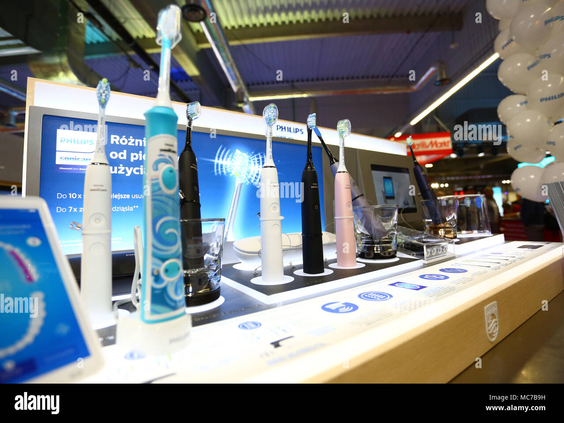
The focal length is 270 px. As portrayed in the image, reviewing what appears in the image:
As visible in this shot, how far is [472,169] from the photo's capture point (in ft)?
35.7

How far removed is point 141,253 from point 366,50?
472 centimetres

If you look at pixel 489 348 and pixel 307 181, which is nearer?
pixel 489 348

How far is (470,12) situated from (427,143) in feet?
6.88

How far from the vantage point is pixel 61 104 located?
614 mm

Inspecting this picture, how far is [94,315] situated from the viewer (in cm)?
37

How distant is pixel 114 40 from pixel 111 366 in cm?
407

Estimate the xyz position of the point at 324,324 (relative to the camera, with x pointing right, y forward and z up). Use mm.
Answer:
(54, 350, -146)

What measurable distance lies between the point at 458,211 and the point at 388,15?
3.22 m

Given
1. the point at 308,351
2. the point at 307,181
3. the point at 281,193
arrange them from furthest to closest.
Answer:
the point at 281,193 → the point at 307,181 → the point at 308,351

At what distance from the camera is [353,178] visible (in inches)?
43.7

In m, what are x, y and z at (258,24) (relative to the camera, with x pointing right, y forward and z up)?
(-0.31, 3.48, 2.40)

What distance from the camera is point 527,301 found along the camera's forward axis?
22.2 inches

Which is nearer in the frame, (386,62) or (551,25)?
(551,25)

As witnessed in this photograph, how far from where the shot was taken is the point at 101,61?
13.3 feet

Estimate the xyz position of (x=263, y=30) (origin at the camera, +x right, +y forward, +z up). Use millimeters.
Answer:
(-229, 3423, 2286)

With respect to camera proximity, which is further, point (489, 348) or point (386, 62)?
point (386, 62)

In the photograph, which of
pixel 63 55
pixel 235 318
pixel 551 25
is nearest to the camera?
pixel 235 318

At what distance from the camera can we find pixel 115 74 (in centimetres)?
436

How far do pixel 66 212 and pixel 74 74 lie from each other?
9.40 ft

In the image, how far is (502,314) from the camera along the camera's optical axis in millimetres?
474

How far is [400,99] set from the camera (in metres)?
5.88
